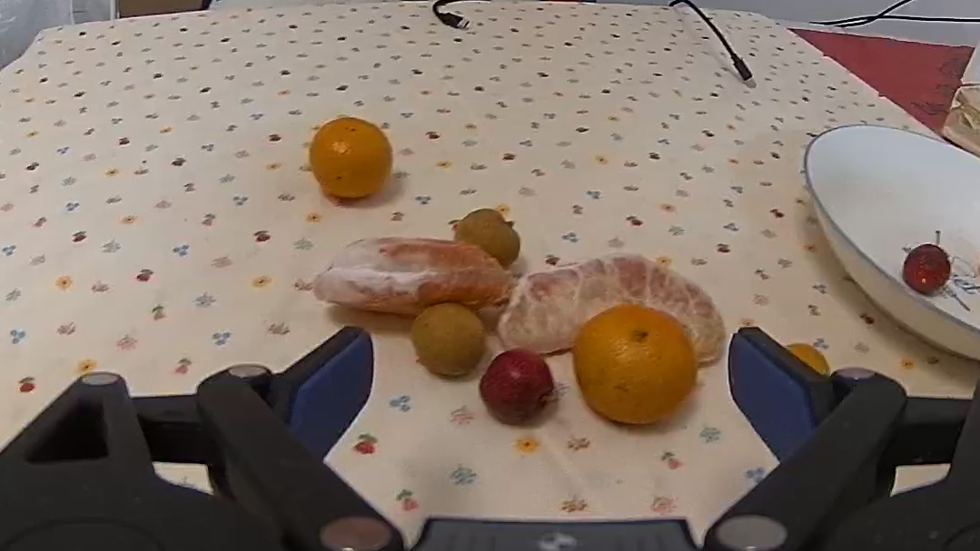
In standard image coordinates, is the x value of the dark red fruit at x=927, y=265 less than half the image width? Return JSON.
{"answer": "no"}
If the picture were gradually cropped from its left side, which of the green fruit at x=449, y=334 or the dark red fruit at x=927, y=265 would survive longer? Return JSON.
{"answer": "the dark red fruit"}
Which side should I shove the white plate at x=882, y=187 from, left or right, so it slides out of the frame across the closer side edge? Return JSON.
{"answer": "left"}
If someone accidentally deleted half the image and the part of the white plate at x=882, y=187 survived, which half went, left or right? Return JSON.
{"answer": "left"}
